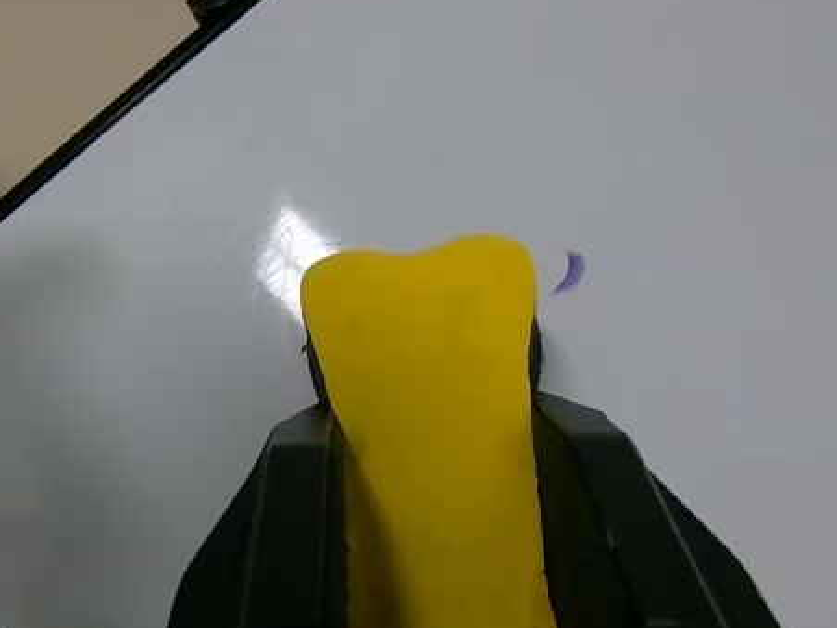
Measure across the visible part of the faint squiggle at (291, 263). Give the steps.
Physical span ≈ 1.5 cm
Edges: (275, 297), (310, 225)
Span in pixels = sqrt((310 - 275)^2 + (297 - 225)^2) = 80 px
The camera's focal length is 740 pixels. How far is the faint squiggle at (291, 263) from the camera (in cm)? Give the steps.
Depth = focal length * physical span / span in pixels = 740 * 1.5 / 80 = 13.9 cm
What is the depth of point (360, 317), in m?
0.101
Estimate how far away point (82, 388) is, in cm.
12.8
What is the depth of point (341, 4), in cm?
14.8
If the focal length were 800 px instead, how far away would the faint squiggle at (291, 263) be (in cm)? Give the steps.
Depth = focal length * physical span / span in pixels = 800 * 1.5 / 80 = 15.0 cm
